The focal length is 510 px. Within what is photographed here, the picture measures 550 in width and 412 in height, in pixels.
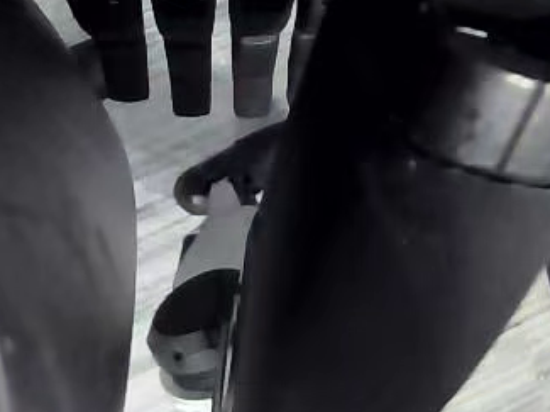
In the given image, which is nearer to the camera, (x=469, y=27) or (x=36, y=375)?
(x=469, y=27)

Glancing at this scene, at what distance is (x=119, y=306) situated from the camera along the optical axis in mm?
94

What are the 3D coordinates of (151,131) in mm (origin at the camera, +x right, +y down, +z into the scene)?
(-150, -91, 612)

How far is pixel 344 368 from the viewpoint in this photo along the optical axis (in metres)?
0.07

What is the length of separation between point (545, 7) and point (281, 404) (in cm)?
6.1

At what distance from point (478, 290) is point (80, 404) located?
6.2 centimetres

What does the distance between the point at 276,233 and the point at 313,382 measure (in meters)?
0.02

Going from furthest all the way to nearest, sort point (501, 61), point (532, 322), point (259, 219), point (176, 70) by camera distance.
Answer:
1. point (532, 322)
2. point (176, 70)
3. point (259, 219)
4. point (501, 61)

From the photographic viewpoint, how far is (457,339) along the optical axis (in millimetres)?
65

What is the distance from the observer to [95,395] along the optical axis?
8.7 cm

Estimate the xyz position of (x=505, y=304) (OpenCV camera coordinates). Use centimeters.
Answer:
(2.7, 1.1, 6.2)

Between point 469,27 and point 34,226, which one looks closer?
point 469,27

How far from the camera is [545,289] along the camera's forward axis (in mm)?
838

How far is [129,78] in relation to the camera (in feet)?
0.55

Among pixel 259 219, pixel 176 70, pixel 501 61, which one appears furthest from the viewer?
pixel 176 70

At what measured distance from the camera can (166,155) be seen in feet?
2.05

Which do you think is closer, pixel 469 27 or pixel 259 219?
pixel 469 27

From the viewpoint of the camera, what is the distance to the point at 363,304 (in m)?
0.06

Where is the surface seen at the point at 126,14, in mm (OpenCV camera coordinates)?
(-38, -49, 126)

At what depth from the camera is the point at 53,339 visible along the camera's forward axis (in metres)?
0.08

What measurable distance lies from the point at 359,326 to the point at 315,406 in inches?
0.68

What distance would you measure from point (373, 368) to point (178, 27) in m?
0.11

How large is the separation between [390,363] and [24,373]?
1.95 inches
